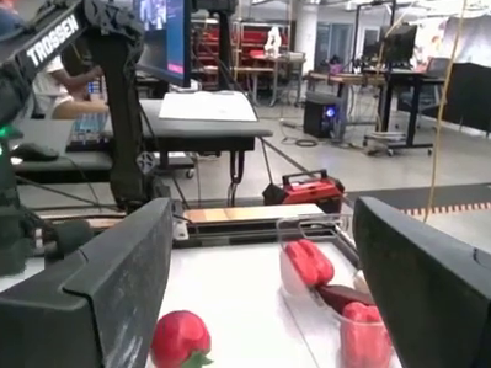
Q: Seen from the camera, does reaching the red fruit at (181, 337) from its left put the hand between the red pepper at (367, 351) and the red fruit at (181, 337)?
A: No.
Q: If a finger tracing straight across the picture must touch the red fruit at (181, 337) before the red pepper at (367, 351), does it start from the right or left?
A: Left.
